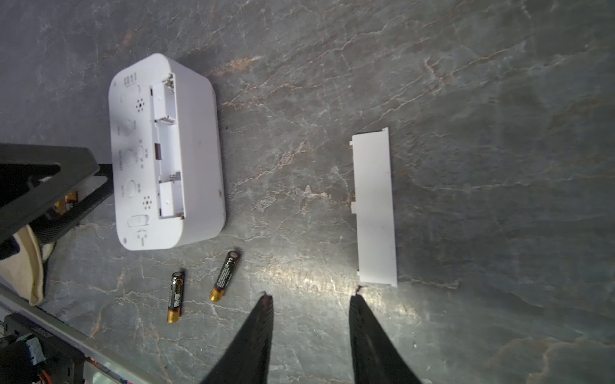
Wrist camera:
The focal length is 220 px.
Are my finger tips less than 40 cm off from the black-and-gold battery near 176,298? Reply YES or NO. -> YES
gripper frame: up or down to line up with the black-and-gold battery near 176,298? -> down
